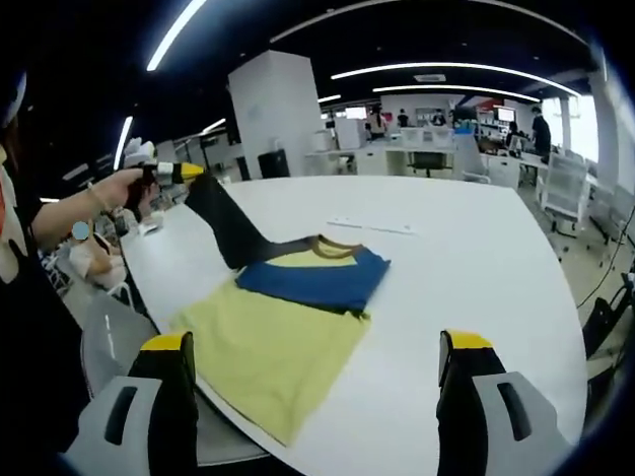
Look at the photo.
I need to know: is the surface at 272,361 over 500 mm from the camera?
No.
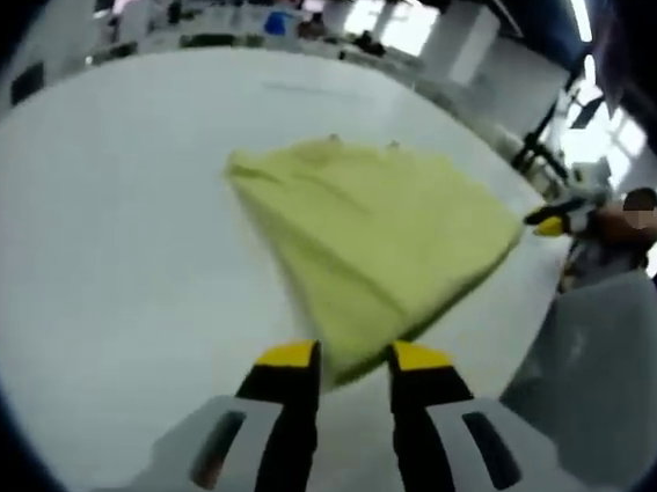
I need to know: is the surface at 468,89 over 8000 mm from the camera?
No.
